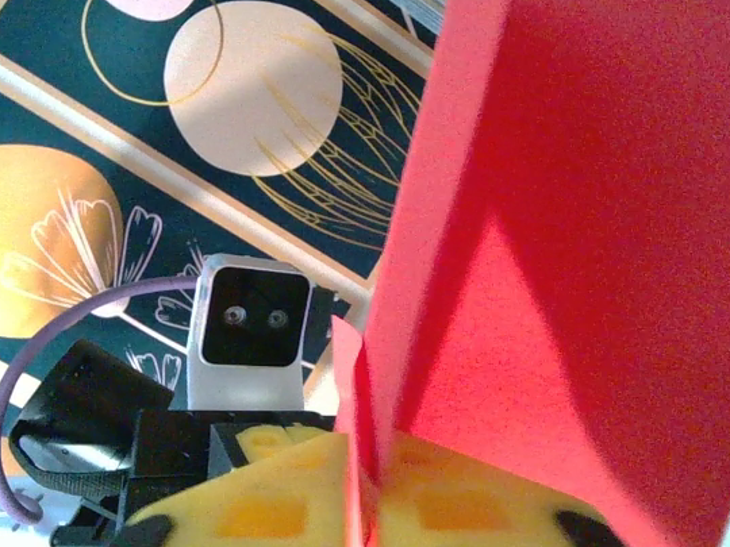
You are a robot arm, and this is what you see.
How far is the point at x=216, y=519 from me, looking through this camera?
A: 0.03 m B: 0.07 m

B

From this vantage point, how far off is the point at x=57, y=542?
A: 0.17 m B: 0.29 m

B

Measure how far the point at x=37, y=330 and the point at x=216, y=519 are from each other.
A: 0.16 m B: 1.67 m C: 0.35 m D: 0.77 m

D

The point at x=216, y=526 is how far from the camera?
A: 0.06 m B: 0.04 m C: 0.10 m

A

